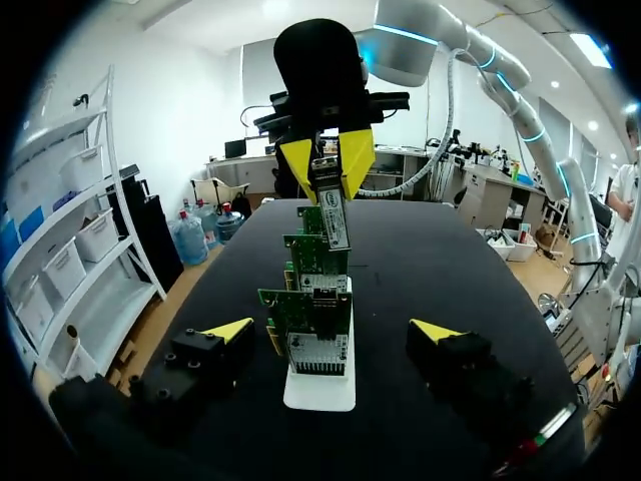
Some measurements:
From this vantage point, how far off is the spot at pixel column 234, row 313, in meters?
The z-distance from the camera to the spot at pixel column 234, row 313 is 0.299 m.
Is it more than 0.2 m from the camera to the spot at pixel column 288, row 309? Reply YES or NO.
NO
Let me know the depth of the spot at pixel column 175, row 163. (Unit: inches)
Relative to the camera, the spot at pixel column 175, row 163 sits at a depth of 69.3 in.
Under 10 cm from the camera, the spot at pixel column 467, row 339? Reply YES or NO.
YES
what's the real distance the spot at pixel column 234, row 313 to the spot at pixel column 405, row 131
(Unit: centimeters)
The direct distance between the spot at pixel column 234, row 313 and the spot at pixel column 405, row 131 works out to 306.4 cm.
